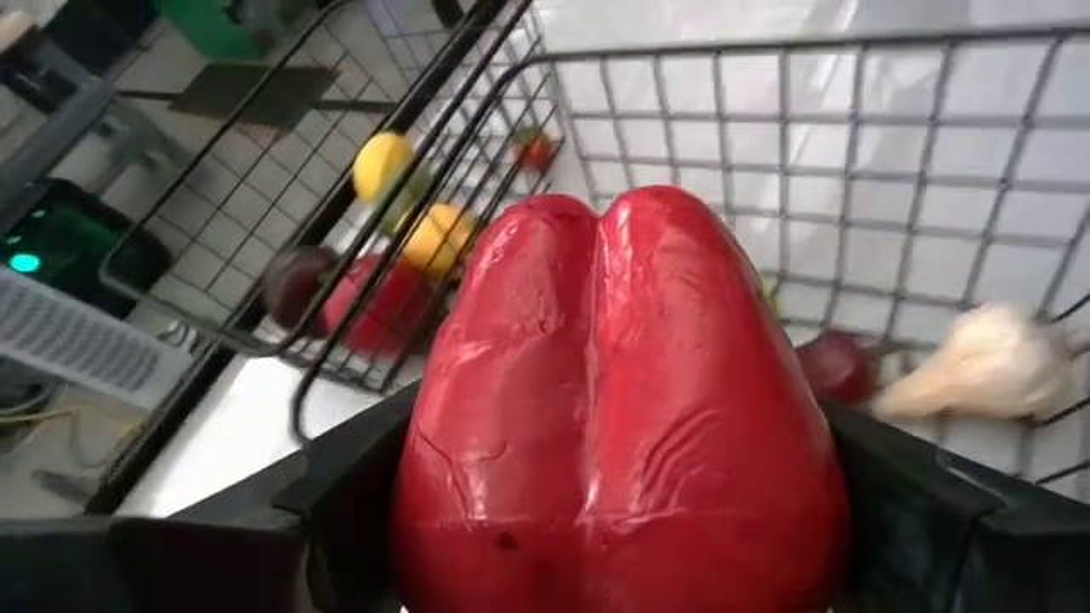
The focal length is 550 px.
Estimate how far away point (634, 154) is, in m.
0.401
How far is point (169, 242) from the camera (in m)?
2.510
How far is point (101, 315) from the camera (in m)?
1.353
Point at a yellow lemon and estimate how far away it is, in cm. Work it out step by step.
Pixel: (384, 155)
Opposite edges: (354, 185), (403, 137)
Span in pixels = sqrt((403 - 354)**2 + (185 - 137)**2) = 69 px
True span ~ 5.6 cm
Distance = focal length * true span / span in pixels = 550 * 5.6 / 69 = 44.6 cm
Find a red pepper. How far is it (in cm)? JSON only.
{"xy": [622, 486], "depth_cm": 6.5}
